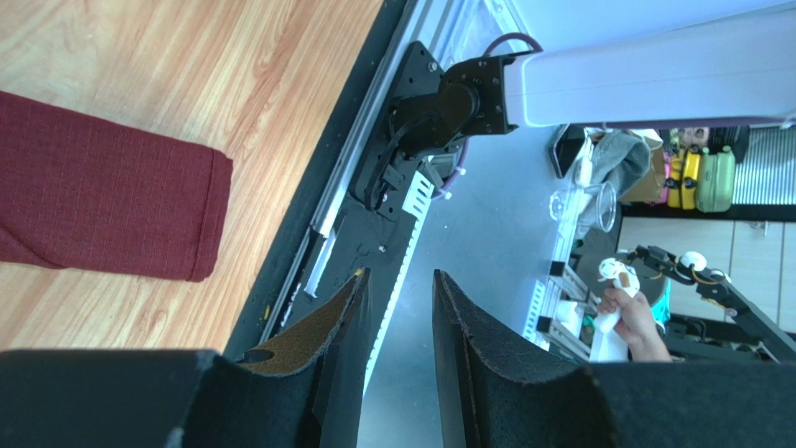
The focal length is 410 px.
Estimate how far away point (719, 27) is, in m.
0.236
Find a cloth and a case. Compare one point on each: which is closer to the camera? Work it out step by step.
Cloth: at (114, 190), depth ≈ 23.9 cm
Case: at (717, 165), depth ≈ 335.4 cm
Comparison: 23.9 < 335.4
Answer: cloth
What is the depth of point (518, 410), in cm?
4.6
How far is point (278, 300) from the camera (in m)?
0.358
